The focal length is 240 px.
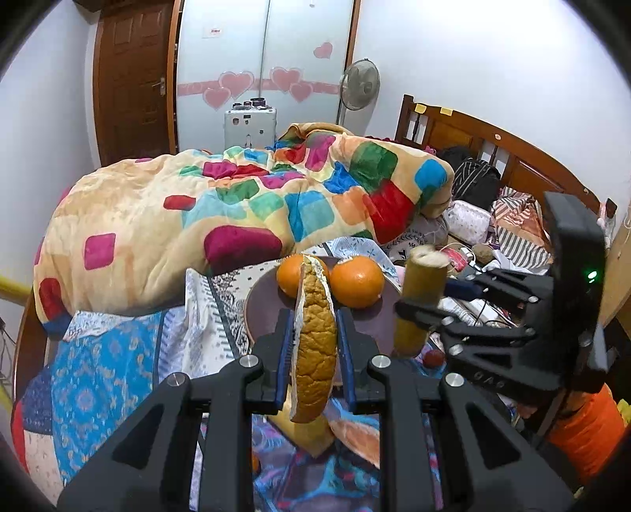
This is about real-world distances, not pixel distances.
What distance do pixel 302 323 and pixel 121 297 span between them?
1.465ft

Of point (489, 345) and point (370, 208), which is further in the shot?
point (370, 208)

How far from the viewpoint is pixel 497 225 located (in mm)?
775

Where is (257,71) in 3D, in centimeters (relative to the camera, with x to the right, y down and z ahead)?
(-46.8, -146.1, 148.7)

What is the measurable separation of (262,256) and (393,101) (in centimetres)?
168.3

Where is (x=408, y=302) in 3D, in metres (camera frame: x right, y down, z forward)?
(0.070, 0.036, 0.171)

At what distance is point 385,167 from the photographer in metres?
0.64

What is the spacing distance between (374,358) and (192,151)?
1048 mm

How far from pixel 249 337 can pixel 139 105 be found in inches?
102.30

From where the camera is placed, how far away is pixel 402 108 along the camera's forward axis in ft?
4.56

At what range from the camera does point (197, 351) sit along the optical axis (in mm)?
225

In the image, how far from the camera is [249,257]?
17.28 inches

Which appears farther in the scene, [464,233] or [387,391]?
[464,233]

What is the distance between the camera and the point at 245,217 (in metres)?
0.51

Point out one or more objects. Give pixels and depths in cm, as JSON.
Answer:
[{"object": "bumpy yellow-brown rind", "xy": [314, 354], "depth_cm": 10.3}, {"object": "thick plush blanket", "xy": [221, 212], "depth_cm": 46.8}]

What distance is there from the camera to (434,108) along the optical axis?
1.18 meters

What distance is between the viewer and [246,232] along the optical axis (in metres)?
0.44

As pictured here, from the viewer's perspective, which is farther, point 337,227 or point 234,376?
point 337,227
